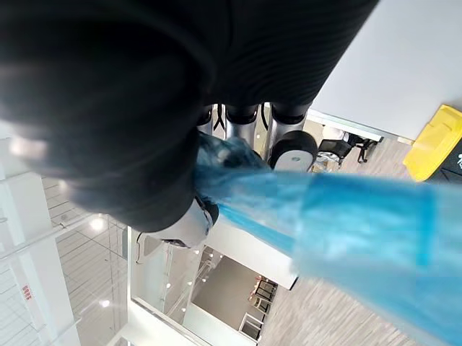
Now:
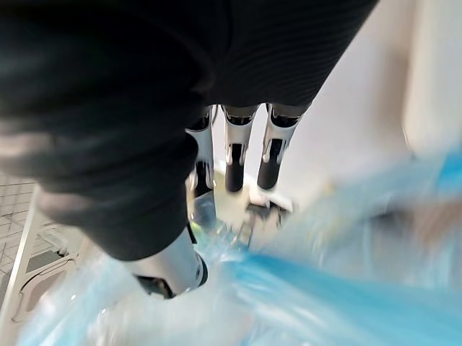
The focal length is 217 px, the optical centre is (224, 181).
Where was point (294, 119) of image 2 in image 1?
on the gripper
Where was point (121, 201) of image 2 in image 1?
on the gripper
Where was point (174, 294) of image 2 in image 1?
on the gripper
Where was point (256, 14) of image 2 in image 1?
on the gripper
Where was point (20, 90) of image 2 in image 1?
on the gripper
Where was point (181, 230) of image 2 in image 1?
on the gripper
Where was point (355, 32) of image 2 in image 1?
on the gripper
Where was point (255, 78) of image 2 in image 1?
on the gripper
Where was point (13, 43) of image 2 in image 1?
on the gripper
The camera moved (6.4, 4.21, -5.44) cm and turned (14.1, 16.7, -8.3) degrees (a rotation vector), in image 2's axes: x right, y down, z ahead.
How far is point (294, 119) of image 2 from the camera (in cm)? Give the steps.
Match in image 1: it moves with the camera, so can't triangulate
Estimated depth ≈ 11.9 cm
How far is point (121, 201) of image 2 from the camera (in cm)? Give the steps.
Match in image 1: it moves with the camera, so can't triangulate
Estimated depth ≈ 5.6 cm
